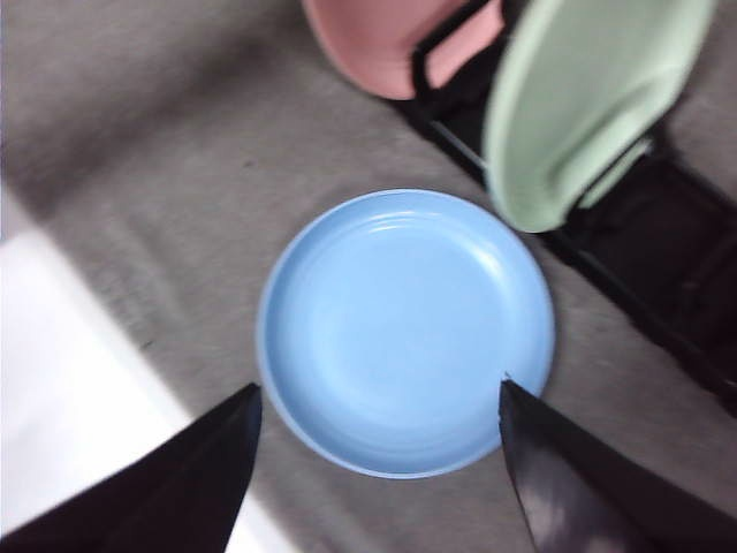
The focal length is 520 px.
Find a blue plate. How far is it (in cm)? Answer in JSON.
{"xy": [403, 304], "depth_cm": 38.1}
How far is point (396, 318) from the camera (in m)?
0.379
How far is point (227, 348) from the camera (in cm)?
38.3
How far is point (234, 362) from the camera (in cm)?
38.0
